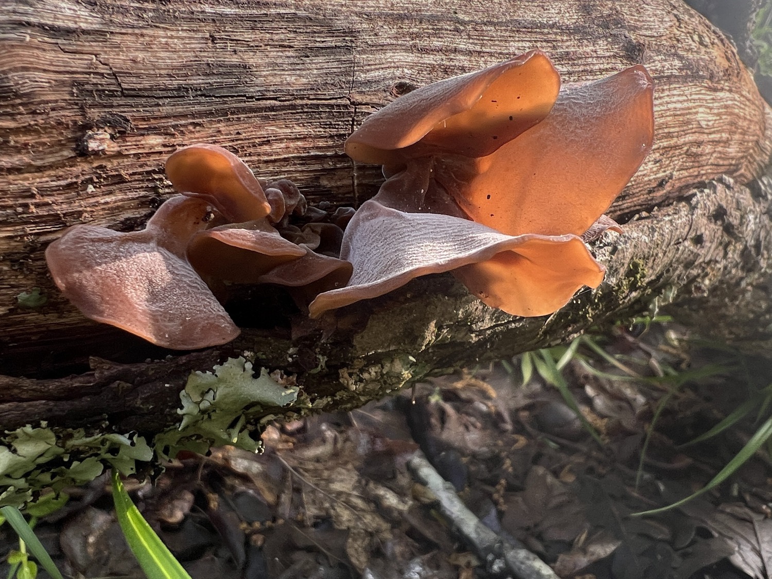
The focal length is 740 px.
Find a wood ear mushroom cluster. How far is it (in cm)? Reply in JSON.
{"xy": [426, 217], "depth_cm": 16.3}
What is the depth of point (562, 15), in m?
0.238
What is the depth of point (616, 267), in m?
0.224
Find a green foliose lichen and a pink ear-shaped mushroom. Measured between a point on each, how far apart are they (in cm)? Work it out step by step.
Green foliose lichen: pixel (223, 408), depth ≈ 17.7 cm
Pink ear-shaped mushroom: pixel (495, 191), depth ≈ 18.4 cm
Gap in the image plane ≈ 8.5 cm
Depth gap = 18.4 - 17.7 = 0.7 cm
Straight-line distance = √(gap in the image plane² + depth gap²) = √(8.5² + 0.7²) = 8.5 cm
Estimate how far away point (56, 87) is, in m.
0.165
